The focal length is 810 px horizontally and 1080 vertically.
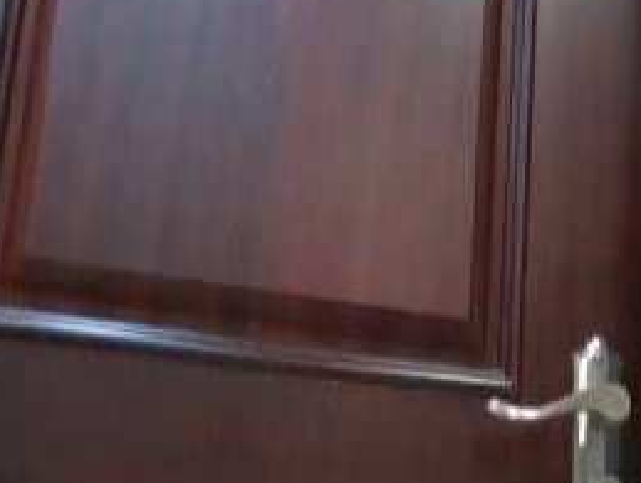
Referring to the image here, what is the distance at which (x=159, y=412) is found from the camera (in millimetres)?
619

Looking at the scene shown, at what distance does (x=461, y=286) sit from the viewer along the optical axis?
25.46 inches

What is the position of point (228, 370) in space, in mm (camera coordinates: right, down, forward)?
(-66, 73, 627)

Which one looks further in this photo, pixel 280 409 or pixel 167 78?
pixel 167 78

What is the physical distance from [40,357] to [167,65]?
7.72 inches

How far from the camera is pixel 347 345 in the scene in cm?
63.4

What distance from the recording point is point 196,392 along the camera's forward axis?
0.623 meters

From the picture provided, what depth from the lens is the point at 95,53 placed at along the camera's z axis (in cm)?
68.8

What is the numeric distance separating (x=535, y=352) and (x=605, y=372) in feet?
0.187

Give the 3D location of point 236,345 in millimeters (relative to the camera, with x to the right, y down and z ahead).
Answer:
(-61, 60, 633)

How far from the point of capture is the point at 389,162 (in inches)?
26.46

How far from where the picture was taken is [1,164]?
26.13 inches

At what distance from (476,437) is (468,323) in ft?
0.228

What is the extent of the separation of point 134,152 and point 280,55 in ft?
0.425

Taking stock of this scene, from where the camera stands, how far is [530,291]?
2.122 feet

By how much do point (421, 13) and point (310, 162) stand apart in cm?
14.3

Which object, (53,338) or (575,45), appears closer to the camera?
(53,338)

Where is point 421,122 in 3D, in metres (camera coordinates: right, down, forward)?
(0.087, -0.074, 0.683)

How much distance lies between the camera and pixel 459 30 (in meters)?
0.705

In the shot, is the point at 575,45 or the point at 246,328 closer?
the point at 246,328

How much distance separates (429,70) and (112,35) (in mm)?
254
